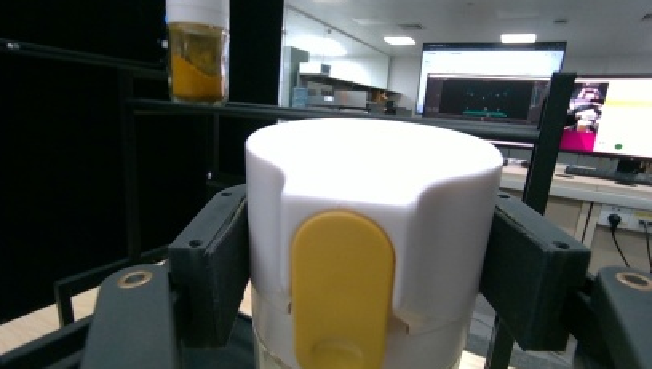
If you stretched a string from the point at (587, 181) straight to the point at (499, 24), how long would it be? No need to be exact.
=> 431 cm
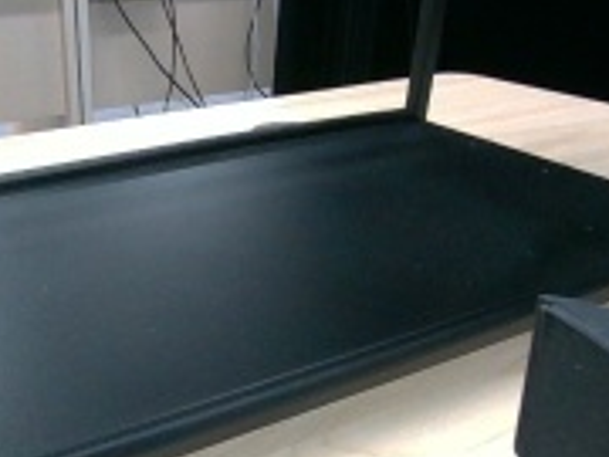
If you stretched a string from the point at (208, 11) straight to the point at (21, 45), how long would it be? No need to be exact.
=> 41 cm
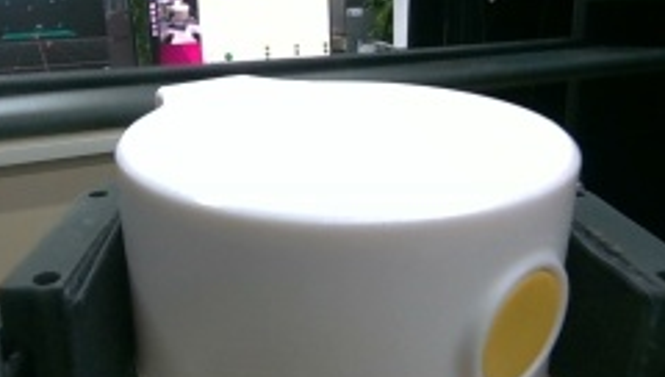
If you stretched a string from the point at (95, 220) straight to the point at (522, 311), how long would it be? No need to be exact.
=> 6 cm
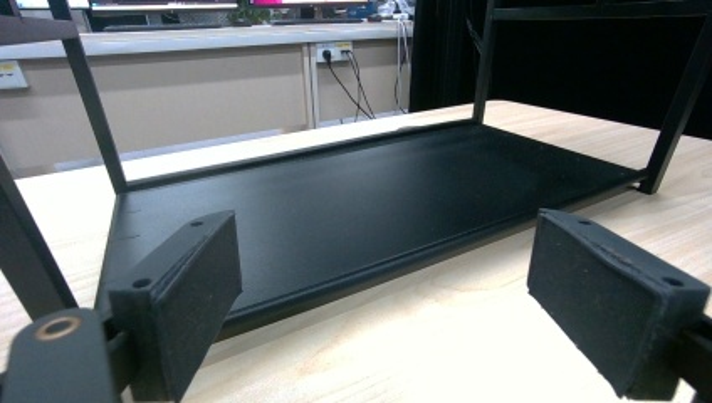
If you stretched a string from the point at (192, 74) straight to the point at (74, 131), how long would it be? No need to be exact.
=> 41 cm
